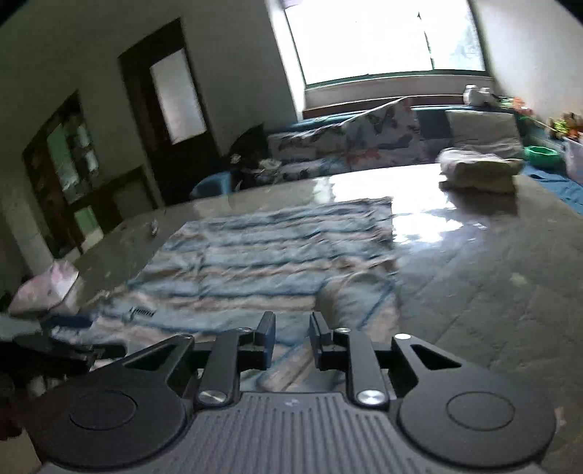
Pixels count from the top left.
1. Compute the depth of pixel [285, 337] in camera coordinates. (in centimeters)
Approximately 23.3 centimeters.
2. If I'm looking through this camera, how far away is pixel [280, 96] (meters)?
I'd say 1.925 meters.
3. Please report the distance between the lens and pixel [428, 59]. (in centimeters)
The depth is 195.9 centimeters.
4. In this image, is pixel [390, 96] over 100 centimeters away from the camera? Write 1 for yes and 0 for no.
1
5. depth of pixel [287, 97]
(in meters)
Roughly 1.923 meters from the viewpoint.
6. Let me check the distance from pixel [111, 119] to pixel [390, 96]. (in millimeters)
Best guess: 2972 millimeters.
